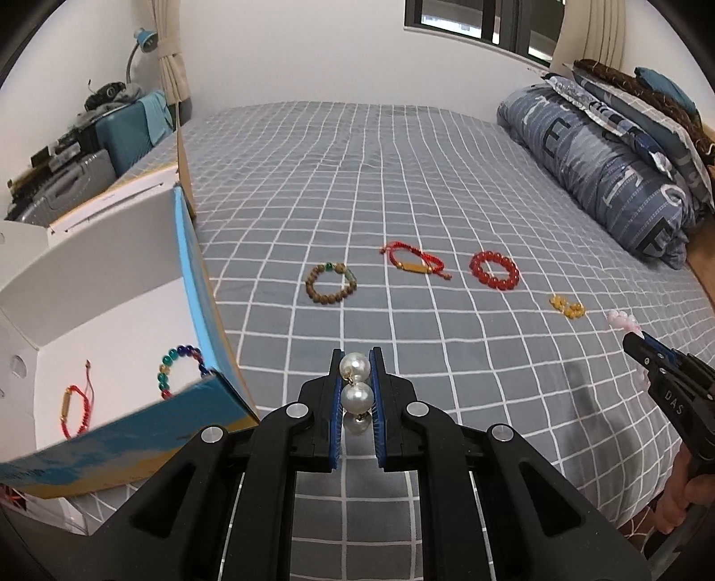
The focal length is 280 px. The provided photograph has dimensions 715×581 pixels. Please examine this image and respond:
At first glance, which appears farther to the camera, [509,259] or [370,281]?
[509,259]

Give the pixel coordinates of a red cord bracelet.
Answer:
(74,409)

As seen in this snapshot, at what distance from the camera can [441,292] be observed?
1.021 ft

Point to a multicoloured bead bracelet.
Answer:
(179, 367)

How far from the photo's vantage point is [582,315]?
0.295 m

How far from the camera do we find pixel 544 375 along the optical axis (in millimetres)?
235

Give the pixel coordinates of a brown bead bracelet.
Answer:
(331, 283)

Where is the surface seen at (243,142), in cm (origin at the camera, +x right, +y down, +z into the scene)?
(-36.0, -48.6, 73.4)

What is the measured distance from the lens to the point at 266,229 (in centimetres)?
39.1

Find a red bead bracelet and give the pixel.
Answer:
(495,269)

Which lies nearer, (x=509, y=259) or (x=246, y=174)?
(x=509, y=259)

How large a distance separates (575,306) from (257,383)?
41.7cm

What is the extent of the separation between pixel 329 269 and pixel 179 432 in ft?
0.803

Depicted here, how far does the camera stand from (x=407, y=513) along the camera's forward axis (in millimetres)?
152

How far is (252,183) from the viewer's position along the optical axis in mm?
525

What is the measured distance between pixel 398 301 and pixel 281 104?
1073 mm

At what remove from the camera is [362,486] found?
0.170 m

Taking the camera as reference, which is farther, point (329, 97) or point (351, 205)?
point (329, 97)

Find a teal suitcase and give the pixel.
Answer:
(130, 130)

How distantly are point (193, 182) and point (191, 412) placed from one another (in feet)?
2.053

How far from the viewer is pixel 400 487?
0.168 metres

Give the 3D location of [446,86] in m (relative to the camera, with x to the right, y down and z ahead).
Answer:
(0.385, -0.879, 0.877)
